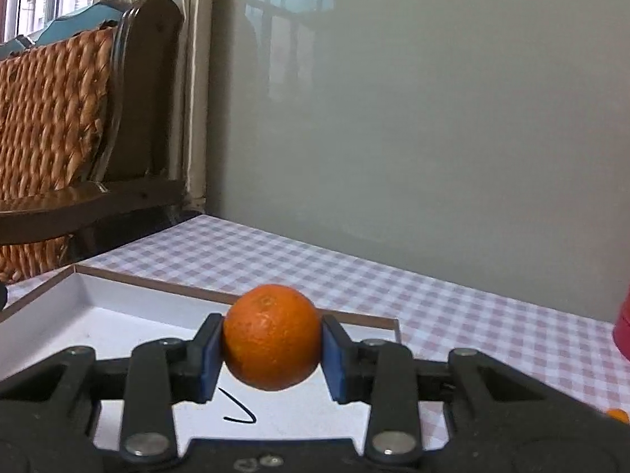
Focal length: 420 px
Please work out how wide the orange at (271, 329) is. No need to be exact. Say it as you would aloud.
Three centimetres
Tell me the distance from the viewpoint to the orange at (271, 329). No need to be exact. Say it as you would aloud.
Twelve centimetres
